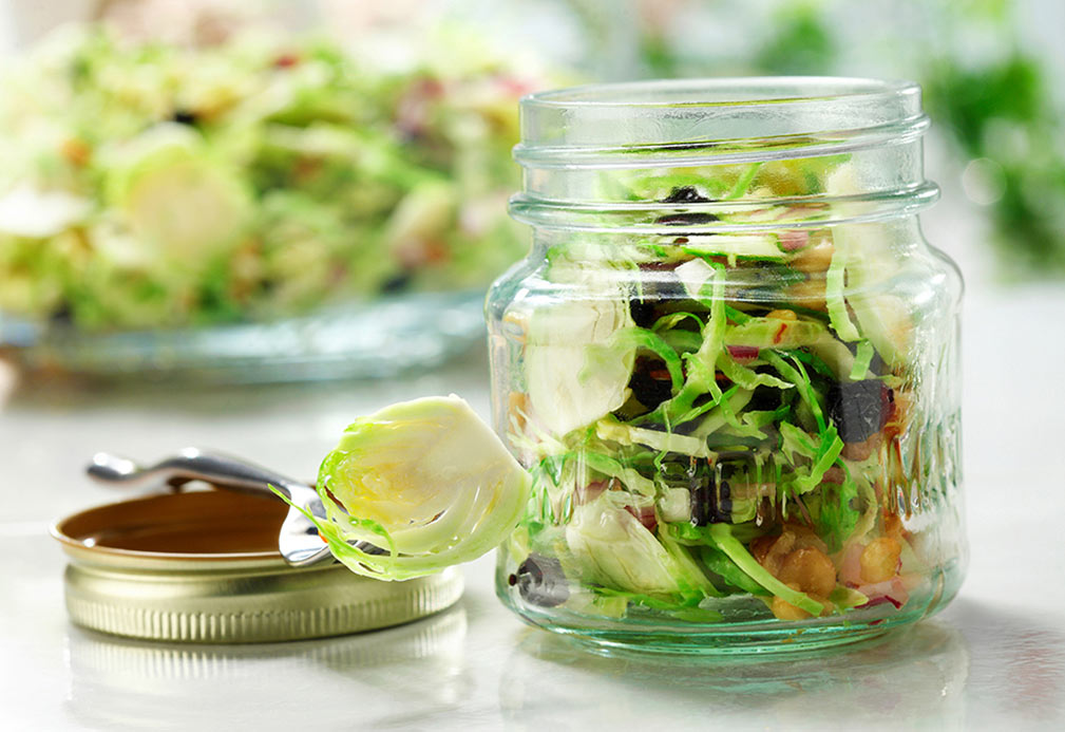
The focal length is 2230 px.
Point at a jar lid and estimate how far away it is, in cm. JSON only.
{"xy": [221, 577], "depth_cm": 38.2}
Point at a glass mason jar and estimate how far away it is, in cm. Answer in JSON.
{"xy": [730, 368], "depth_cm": 34.6}
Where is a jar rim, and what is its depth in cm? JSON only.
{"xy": [722, 92], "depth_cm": 41.6}
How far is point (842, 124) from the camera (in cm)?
36.0
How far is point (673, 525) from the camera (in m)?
0.351
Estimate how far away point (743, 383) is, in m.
0.345
